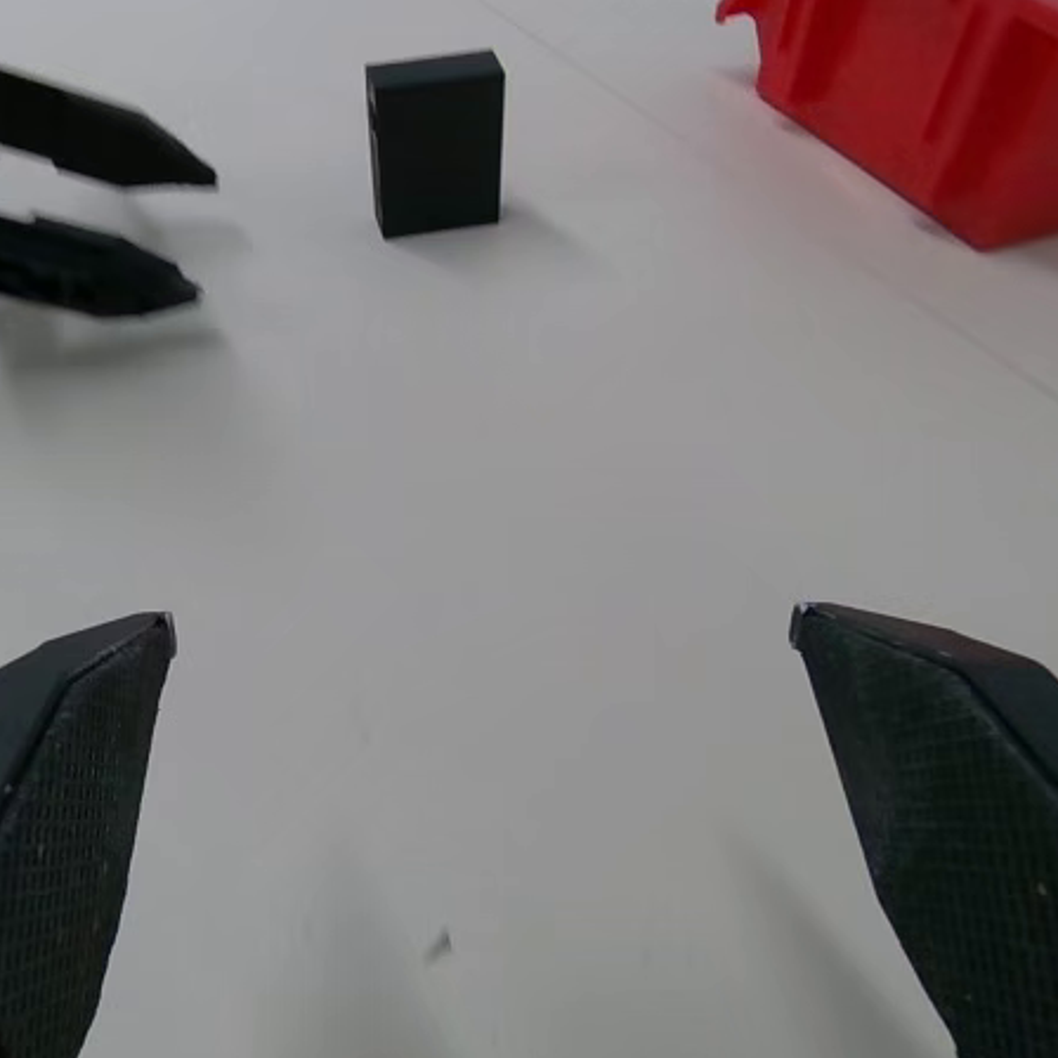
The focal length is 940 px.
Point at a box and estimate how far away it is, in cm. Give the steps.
Location: (433, 142)
Opposite edges: (432, 56), (446, 231)
Span in pixels = √((446 - 432)² + (231 - 56)²) = 176 px
True span ≈ 5.8 cm
Distance = focal length × true span / span in pixels = 940 × 5.8 / 176 = 31.0 cm
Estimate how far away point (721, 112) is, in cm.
40.4
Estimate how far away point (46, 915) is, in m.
0.068
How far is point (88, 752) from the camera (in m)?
0.077
